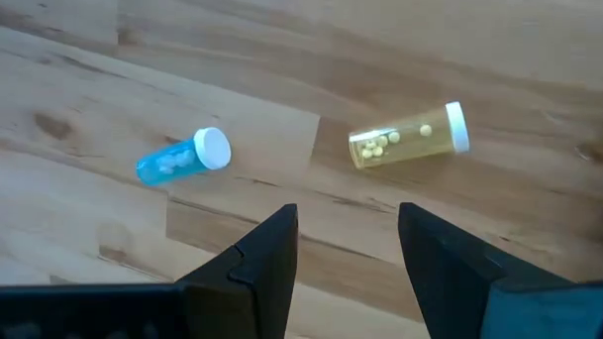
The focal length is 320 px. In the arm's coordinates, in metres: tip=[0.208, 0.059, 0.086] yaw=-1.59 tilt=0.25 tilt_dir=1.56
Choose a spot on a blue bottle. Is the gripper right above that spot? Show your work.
Blue bottle: at (201, 154)
Where the gripper would land: (380, 138)
Error right in the picture: about -0.107 m
Error up in the picture: about -0.010 m
Picture right, in the arm's axes = (cos(yaw), sin(yaw)) = (cos(-1.59), sin(-1.59)) = (-0.019, -1.000)
Picture up, in the arm's axes = (-sin(yaw), cos(yaw)) = (1.000, -0.019)
Move = error right * picture right + error up * picture up = -0.107 * (-0.019, -1.000) + (-0.010) * (1.000, -0.019) = (-0.008, 0.107) m
New position = tip + move = (0.208, 0.059) + (-0.008, 0.107) = (0.200, 0.166) m
Distance to move = sqrt((-0.008)^2 + 0.107^2) = 0.107 m
Lined up (within 0.02 m)? 0.107 >= 0.02, so no
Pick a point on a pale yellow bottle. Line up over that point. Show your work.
Pale yellow bottle: at (430, 134)
Where the gripper would land: (380, 138)
Error right in the picture: about 0.029 m
Error up in the picture: about 0.004 m
Picture right, in the arm's axes = (cos(yaw), sin(yaw)) = (cos(-1.59), sin(-1.59)) = (-0.019, -1.000)
Picture up, in the arm's axes = (-sin(yaw), cos(yaw)) = (1.000, -0.019)
Move = error right * picture right + error up * picture up = 0.029 * (-0.019, -1.000) + 0.004 * (1.000, -0.019) = (0.003, -0.029) m
New position = tip + move = (0.208, 0.059) + (0.003, -0.029) = (0.211, 0.030) m
Distance to move = sqrt(0.003^2 + (-0.029)^2) = 0.029 m
Already lined up (within 0.02 m)? 0.029 >= 0.02, so no
